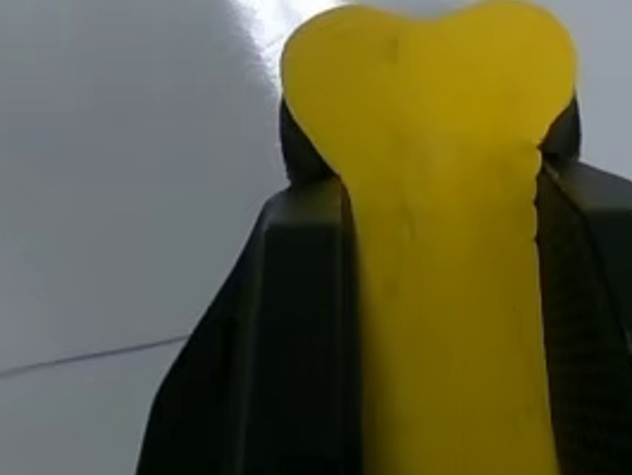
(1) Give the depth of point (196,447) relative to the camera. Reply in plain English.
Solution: It's about 6.7 centimeters away.
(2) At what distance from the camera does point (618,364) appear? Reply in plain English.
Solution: Approximately 6.9 centimeters.
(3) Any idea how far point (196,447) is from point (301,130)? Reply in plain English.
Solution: About 4.0 centimeters.
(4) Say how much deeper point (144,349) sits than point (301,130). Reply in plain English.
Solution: Estimated 3.3 centimeters.
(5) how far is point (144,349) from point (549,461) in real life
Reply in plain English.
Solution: My estimate is 6.3 centimeters.
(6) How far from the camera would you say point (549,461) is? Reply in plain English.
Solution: Approximately 8.3 centimeters.
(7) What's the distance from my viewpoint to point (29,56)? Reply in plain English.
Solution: Approximately 13.7 centimeters.
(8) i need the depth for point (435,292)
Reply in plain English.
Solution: Around 9.0 centimeters.
